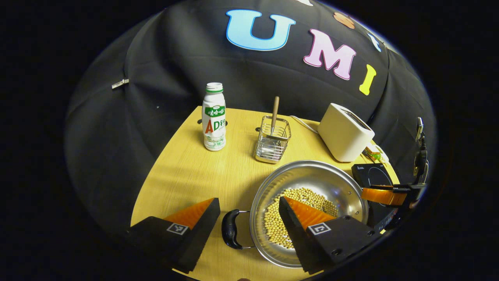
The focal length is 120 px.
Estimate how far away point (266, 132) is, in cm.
36.8
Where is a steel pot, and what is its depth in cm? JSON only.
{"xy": [312, 175], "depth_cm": 26.4}
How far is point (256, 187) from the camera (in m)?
0.265
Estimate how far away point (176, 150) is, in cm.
30.6
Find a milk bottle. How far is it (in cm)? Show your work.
Pixel: (214, 117)
Edges: (201, 116), (225, 116)
Size in the image = 225 - 201 = 24 px
Physical size ≈ 5.6 cm
Distance = focal length * physical size / size in the image = 120 * 5.6 / 24 = 28.0 cm
